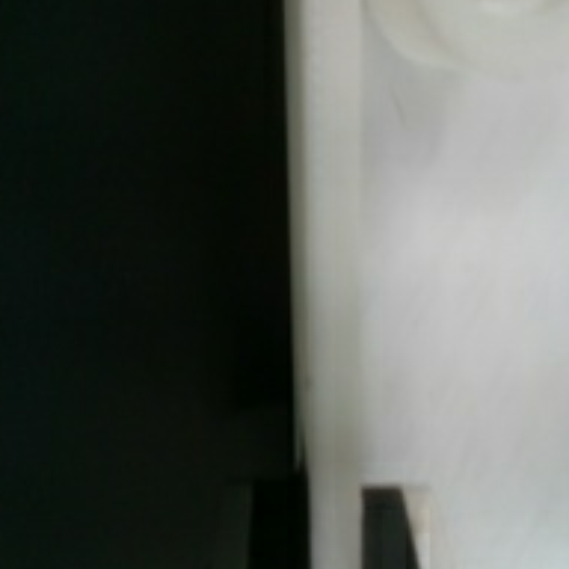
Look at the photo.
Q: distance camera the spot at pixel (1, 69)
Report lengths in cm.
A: 7.7 centimetres
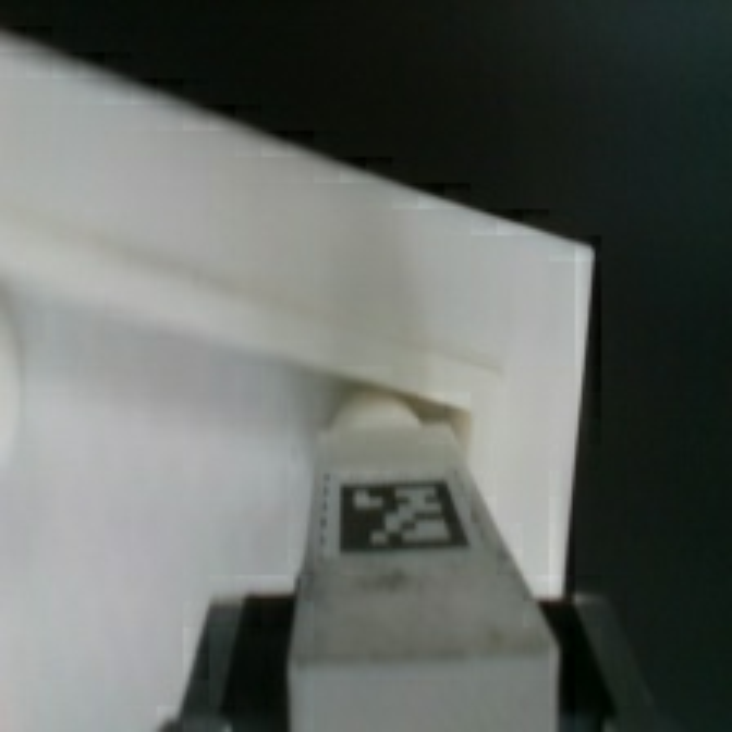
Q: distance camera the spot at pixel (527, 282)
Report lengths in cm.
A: 12.6 centimetres
